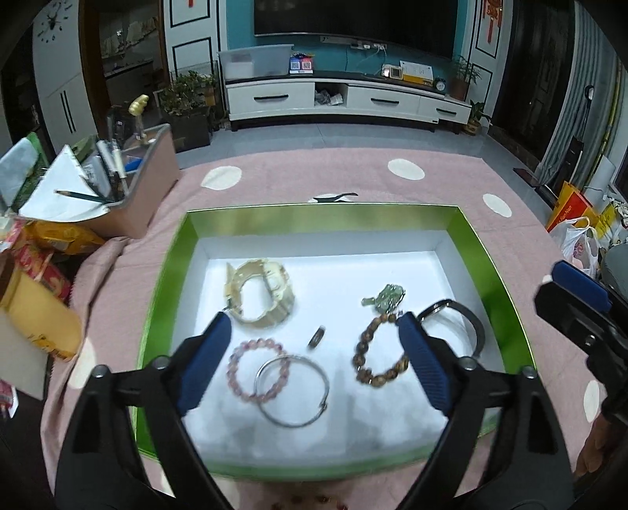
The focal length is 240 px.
Between the spot at pixel x=353, y=57 and the spot at pixel x=138, y=286, how far is it? (in feet) 7 ft
In terms of distance from the camera, does the spot at pixel x=138, y=286 exceed the spot at pixel x=353, y=57? Yes or no? no
is the spot at pixel x=294, y=115 closer than 2 ft to the camera
Yes or no? no
Estimate how far from the lens the spot at pixel x=424, y=96 is. (in feet) 5 ft
Can you measure the spot at pixel x=294, y=115 to the spot at pixel x=424, y=96? (in feet) 3 ft
What's the camera depth reading for the spot at pixel x=338, y=85? (in feet) 5 ft
Which of the spot at pixel x=284, y=233 and the spot at pixel x=341, y=49 is at the greater distance from the camera? the spot at pixel x=341, y=49
